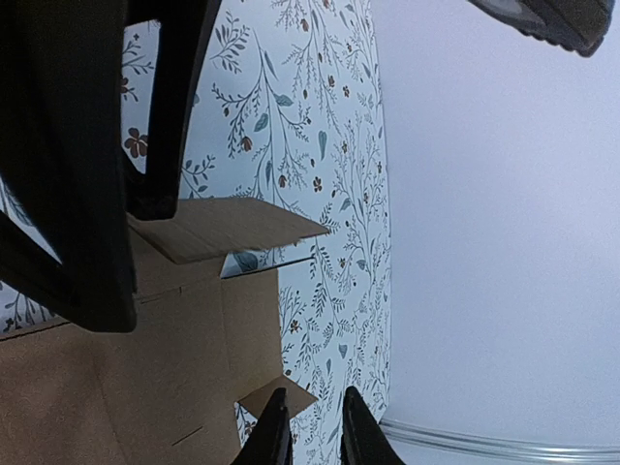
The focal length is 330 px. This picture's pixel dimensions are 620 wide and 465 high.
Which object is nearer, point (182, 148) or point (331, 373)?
point (182, 148)

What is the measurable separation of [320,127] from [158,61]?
0.279 m

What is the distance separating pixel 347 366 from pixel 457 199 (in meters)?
0.302

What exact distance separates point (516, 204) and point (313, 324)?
1.154 feet

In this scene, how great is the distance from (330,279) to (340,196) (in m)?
0.096

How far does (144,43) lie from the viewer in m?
0.156

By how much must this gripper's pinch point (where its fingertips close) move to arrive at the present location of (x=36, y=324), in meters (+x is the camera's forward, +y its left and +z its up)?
(0.022, 0.132, 0.008)

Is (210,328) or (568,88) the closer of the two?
(210,328)

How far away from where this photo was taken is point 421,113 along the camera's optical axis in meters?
0.479

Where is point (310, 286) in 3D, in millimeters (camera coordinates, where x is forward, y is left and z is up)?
(332, 1, -56)

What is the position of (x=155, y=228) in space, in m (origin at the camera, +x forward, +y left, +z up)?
(0.120, 0.061, 0.001)

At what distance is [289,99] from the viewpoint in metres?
0.286

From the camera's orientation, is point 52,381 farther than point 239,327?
No

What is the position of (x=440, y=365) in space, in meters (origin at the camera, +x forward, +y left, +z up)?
(0.554, -0.242, -0.254)

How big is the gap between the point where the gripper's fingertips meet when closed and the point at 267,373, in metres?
0.195

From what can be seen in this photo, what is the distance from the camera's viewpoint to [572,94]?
0.350 m

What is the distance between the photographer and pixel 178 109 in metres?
0.077

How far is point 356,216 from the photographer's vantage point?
42.1 centimetres

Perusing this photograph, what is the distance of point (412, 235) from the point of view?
53.4 cm

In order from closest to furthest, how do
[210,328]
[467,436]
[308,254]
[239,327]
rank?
[210,328] → [239,327] → [308,254] → [467,436]

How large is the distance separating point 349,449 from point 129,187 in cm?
9.6

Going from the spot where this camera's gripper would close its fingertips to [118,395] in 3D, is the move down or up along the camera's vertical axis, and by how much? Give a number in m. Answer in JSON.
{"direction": "down", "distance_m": 0.042}

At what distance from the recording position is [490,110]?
0.424 meters

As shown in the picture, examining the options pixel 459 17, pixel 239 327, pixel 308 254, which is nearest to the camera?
pixel 239 327

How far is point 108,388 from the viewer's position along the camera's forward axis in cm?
14.6

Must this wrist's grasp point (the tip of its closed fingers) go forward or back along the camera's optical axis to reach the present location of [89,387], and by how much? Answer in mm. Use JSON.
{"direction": "forward", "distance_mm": 43}

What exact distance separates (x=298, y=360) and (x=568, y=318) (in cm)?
44.6
